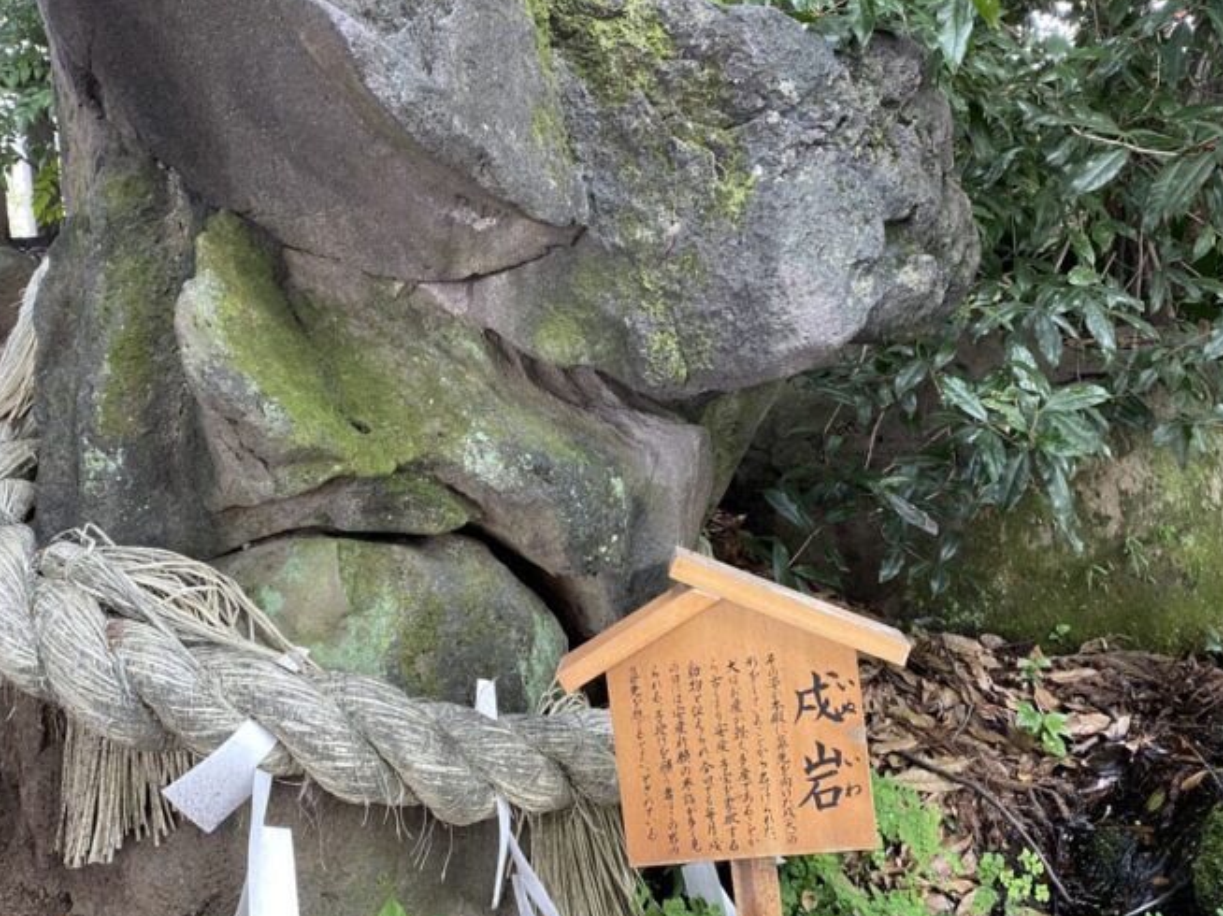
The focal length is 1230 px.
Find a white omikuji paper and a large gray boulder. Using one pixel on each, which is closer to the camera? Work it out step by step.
White omikuji paper: pixel (262, 840), depth ≈ 159.5 cm
Large gray boulder: pixel (444, 258), depth ≈ 182.6 cm
Compare the depths: 159.5 < 182.6
Answer: white omikuji paper
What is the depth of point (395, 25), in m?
1.589
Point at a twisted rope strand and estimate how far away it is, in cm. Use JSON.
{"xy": [206, 647], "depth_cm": 172.9}
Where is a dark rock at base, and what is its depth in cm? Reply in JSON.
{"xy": [406, 614], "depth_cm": 185.9}
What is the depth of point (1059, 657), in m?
2.691
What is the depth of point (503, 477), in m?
1.881
